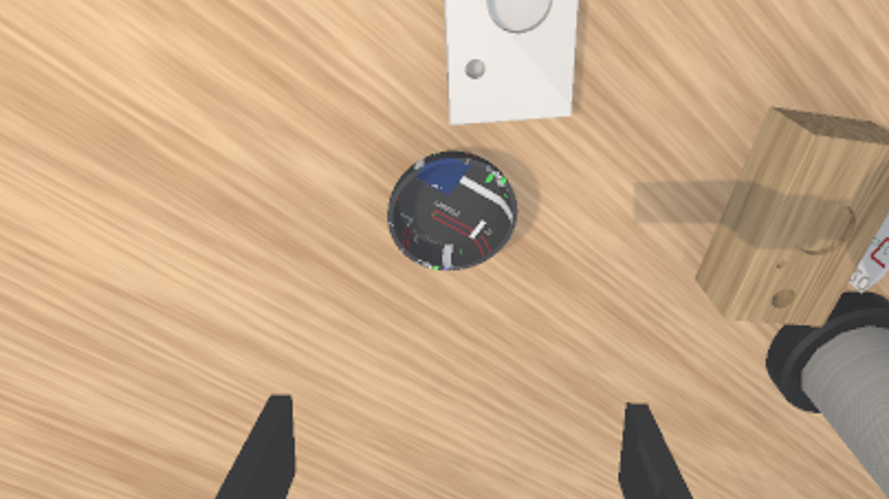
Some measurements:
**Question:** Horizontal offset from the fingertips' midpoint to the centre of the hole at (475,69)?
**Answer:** 4.2 cm.

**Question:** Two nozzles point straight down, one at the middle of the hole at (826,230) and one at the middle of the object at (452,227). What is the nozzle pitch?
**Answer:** 18.9 cm.

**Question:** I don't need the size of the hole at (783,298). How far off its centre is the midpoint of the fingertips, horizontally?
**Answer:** 21.4 cm.

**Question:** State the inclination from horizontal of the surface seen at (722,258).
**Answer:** 90°.

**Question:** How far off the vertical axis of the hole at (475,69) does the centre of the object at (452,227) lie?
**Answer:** 7.2 cm.

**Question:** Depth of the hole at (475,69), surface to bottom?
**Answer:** 0.7 cm.

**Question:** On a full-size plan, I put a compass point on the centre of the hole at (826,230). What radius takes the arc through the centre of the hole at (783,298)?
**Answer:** 4.4 cm.

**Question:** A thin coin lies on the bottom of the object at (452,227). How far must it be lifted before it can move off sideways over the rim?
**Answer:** 1.5 cm.

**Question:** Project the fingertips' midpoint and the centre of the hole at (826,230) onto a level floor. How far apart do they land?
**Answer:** 21.1 cm.

